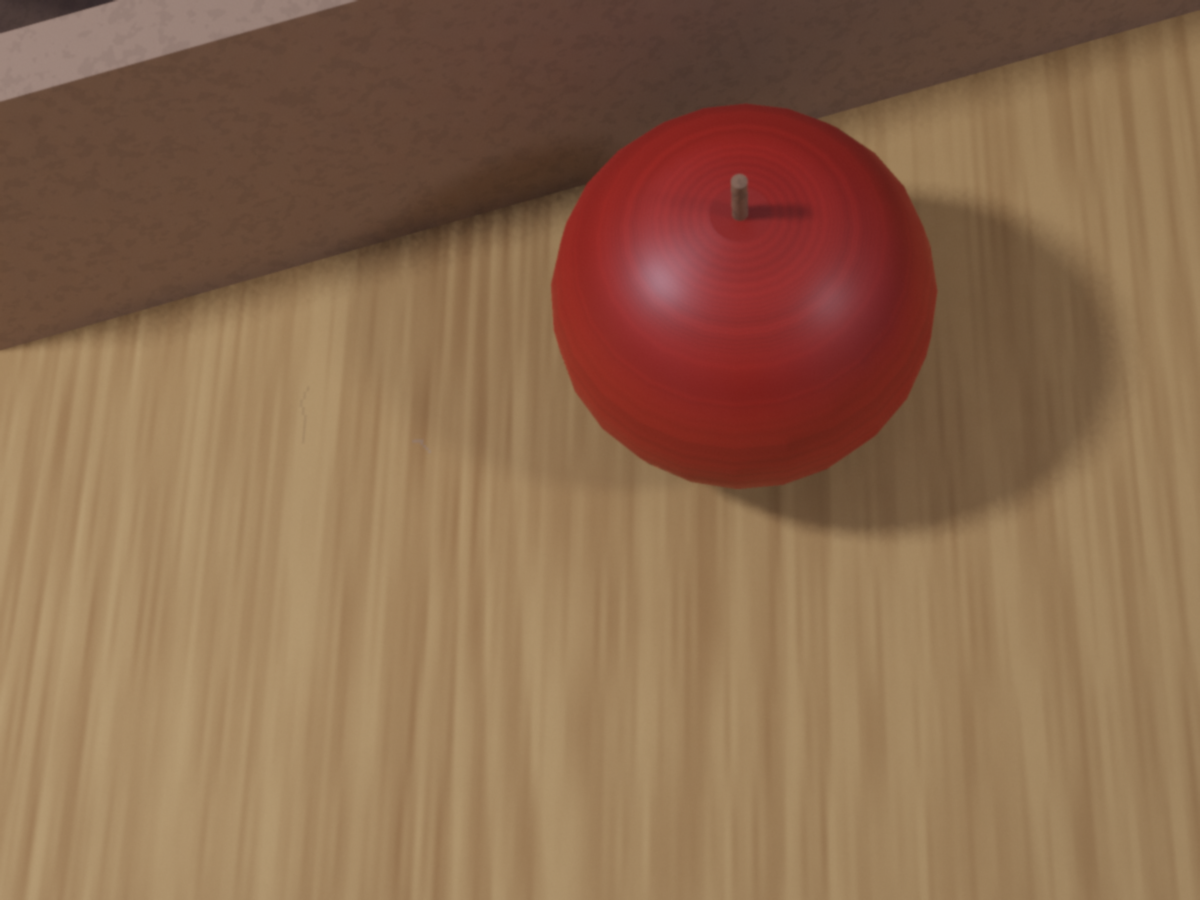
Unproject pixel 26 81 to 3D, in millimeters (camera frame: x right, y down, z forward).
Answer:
(-91, -59, 254)

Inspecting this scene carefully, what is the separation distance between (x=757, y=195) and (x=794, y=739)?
0.10 m

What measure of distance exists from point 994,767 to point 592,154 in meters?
0.14

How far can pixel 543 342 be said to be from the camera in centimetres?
31.2

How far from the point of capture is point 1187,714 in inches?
10.89

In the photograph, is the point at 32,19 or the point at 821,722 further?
the point at 32,19

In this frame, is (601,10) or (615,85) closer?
(601,10)

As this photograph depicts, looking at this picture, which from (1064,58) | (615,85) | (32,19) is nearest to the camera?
(615,85)

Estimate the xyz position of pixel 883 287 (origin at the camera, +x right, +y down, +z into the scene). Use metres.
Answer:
(0.045, -0.026, 0.252)

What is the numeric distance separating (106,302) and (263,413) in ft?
0.13

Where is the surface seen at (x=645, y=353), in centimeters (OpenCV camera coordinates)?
(0.7, -1.5, 25.3)

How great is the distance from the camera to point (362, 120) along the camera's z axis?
0.929ft

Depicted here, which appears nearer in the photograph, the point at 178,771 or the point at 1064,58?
the point at 178,771

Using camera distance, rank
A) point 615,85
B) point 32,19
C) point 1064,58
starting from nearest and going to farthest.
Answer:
1. point 615,85
2. point 1064,58
3. point 32,19

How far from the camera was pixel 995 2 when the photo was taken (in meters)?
0.30

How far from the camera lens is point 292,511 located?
1.000 ft

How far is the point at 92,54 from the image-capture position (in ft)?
0.83

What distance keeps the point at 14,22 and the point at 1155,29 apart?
0.24m

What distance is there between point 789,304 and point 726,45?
0.224 ft

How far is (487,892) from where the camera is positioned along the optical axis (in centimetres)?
27.7

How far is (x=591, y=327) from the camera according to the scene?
0.849 ft

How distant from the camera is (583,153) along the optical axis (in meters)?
0.31

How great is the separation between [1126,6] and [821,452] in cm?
12.3
